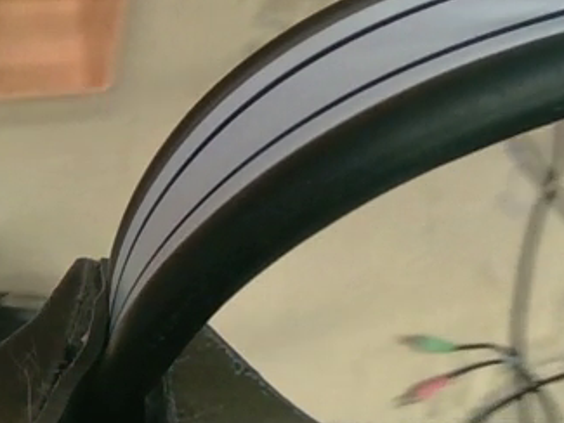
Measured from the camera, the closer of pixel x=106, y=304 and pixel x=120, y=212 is pixel x=106, y=304.
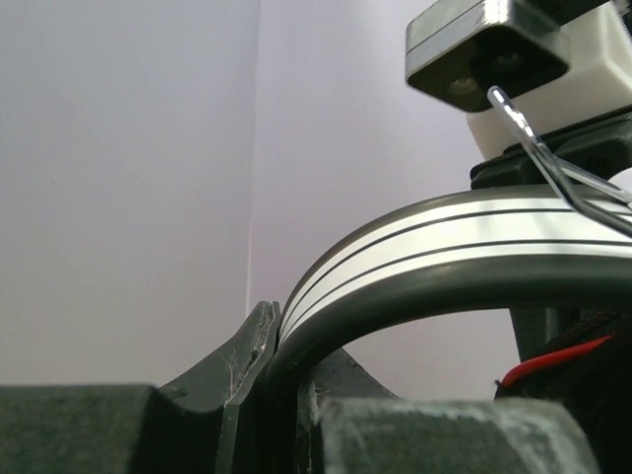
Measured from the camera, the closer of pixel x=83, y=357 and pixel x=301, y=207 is pixel x=83, y=357.
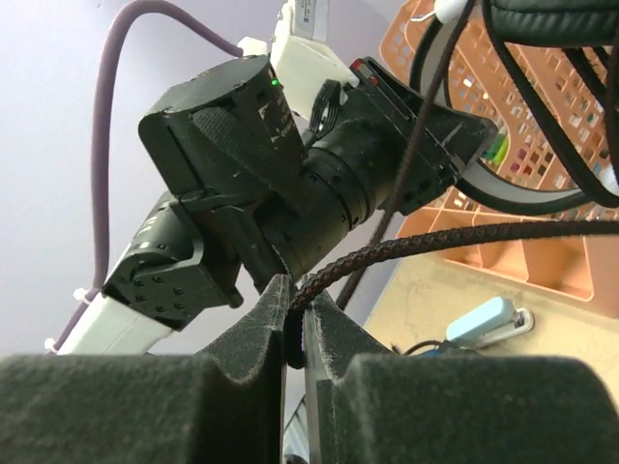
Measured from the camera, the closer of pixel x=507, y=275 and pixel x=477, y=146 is pixel x=477, y=146.
